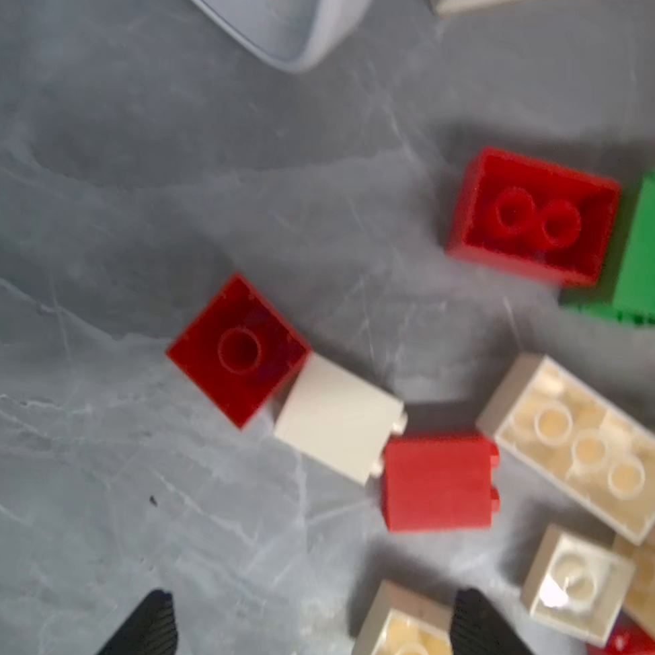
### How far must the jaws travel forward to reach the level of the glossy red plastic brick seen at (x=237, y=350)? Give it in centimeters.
approximately 6.4 centimeters

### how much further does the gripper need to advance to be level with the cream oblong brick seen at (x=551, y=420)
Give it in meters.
approximately 0.070 meters

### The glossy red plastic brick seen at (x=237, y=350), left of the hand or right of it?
left

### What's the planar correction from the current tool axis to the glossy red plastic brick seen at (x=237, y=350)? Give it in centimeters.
2.4 centimeters to the left, 2.7 centimeters up

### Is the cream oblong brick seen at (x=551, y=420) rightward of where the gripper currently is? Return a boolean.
true

